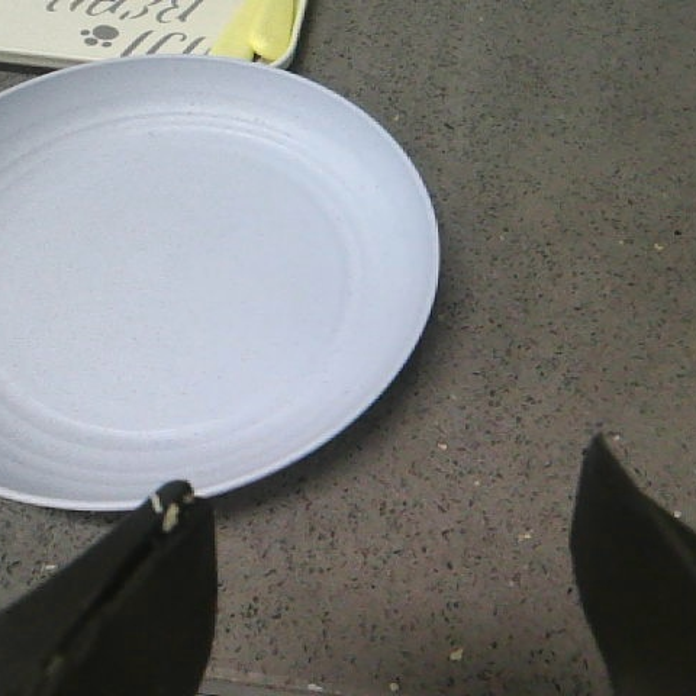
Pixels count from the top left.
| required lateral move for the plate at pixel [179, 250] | Left |
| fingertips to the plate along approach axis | 21.4 centimetres |
